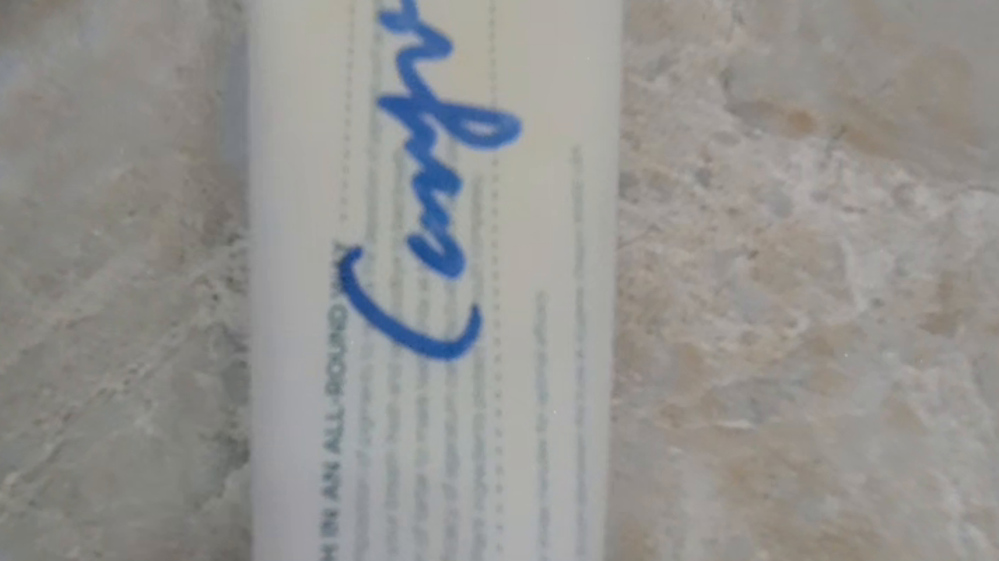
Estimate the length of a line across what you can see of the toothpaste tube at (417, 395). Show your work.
Real size ≈ 3.5 cm
Endpoints: (251, 395), (609, 395)
Size in the image = 609 − 251 = 358 px
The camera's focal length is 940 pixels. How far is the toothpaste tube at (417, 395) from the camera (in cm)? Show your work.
Distance = focal length × real size ÷ size in the image = 940 × 3.5 ÷ 358 = 9.2 cm
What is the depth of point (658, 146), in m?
0.116
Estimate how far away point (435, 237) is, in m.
0.095
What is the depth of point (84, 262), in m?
0.108
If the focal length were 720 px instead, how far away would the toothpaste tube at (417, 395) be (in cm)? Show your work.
Distance = focal length × real size ÷ size in the image = 720 × 3.5 ÷ 358 = 7.0 cm
